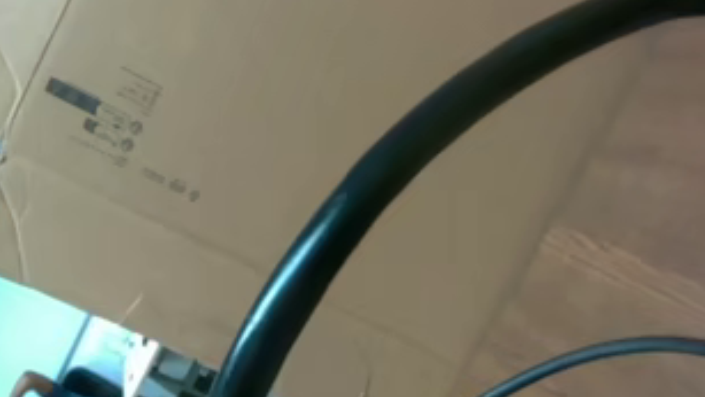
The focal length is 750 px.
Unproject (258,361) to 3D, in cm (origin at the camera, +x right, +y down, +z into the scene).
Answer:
(-1.0, 1.8, 8.0)

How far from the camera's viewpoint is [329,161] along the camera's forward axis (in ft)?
3.19

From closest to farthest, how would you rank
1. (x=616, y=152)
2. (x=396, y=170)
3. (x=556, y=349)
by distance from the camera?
(x=396, y=170) → (x=556, y=349) → (x=616, y=152)

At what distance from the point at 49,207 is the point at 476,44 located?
57.1cm

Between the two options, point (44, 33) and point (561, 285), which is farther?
point (561, 285)

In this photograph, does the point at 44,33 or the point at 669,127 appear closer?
the point at 44,33

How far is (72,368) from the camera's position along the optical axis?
321.3cm

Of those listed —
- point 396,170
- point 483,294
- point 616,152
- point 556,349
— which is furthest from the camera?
point 483,294

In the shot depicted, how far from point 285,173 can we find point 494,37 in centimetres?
30.9

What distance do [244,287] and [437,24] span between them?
41.1 centimetres

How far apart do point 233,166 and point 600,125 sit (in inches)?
18.54

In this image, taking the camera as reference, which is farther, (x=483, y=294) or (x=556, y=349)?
(x=483, y=294)

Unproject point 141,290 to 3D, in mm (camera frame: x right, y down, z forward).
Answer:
(-273, 119, 935)

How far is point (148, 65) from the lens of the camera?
0.88m

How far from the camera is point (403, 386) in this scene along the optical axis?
3.491 ft

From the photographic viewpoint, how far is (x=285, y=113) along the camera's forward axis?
0.94m

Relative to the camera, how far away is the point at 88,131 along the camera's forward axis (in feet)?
2.86

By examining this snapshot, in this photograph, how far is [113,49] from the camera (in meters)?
0.86

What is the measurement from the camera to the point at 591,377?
82.8cm

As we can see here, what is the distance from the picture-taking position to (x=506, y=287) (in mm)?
1038

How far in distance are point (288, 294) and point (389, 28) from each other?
2.959ft

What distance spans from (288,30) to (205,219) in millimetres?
254

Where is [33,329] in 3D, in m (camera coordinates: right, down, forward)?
(-1.524, 0.627, 3.347)
